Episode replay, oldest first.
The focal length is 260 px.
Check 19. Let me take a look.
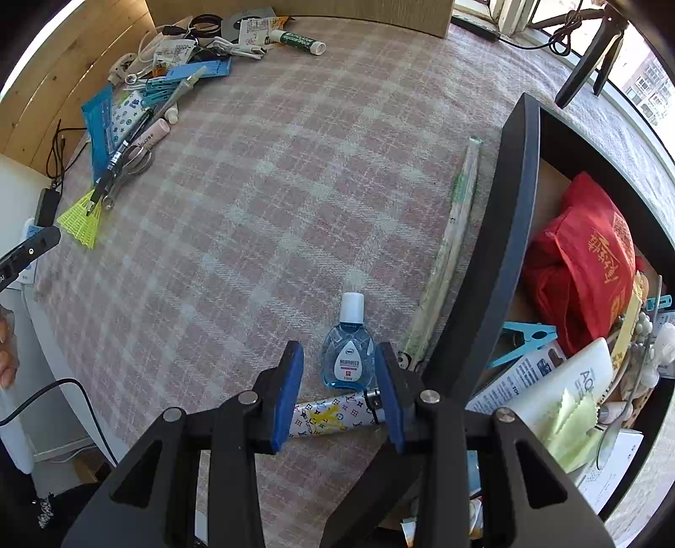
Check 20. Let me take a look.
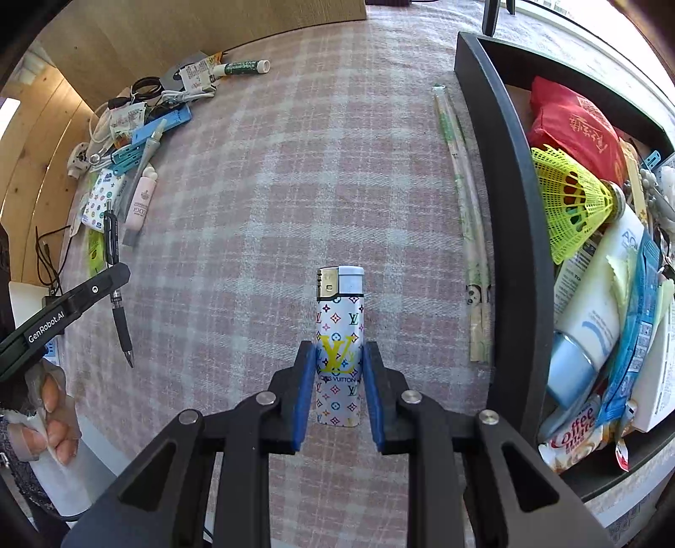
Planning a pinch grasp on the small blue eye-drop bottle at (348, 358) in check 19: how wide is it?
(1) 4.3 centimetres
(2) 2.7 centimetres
2
